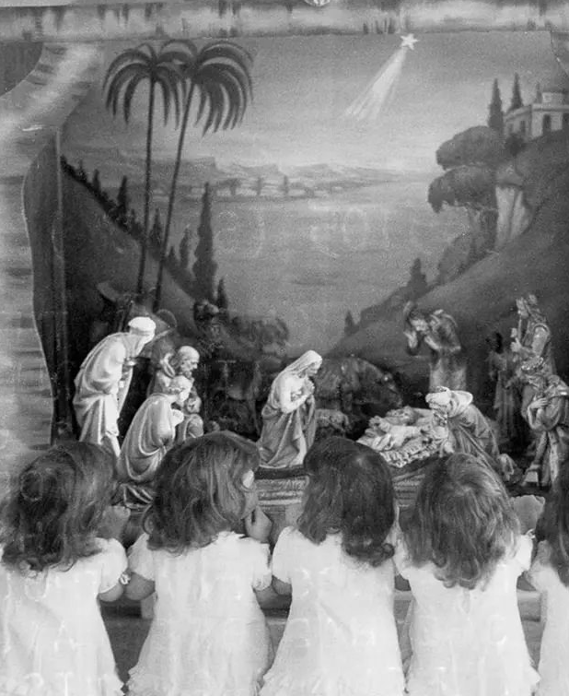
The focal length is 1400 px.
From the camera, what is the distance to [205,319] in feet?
20.7

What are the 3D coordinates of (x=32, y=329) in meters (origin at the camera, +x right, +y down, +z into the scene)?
(-1.03, -0.07, 5.75)

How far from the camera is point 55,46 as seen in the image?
18.2 ft

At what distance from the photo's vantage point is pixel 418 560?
3.99 m

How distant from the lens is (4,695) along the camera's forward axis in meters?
4.02

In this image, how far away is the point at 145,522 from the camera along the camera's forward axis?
165 inches

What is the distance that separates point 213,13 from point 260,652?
8.35 feet

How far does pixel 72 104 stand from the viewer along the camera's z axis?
18.4 feet

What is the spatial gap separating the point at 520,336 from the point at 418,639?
2.35m

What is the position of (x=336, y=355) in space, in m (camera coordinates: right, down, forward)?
(0.23, 0.03, 6.30)

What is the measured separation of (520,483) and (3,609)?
270cm

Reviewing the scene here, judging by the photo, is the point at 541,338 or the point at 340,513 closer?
the point at 340,513

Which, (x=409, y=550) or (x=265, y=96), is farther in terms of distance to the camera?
(x=265, y=96)

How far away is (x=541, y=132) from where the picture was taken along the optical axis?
6140 mm

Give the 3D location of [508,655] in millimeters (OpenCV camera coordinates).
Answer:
(643, 882, 3996)

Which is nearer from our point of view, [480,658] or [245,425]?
[480,658]

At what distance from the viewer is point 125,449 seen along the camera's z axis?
5996 millimetres

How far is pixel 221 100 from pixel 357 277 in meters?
0.98

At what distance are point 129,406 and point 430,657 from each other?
8.58 ft

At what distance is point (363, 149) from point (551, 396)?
4.45 feet

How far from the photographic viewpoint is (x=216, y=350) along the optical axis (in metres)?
6.30
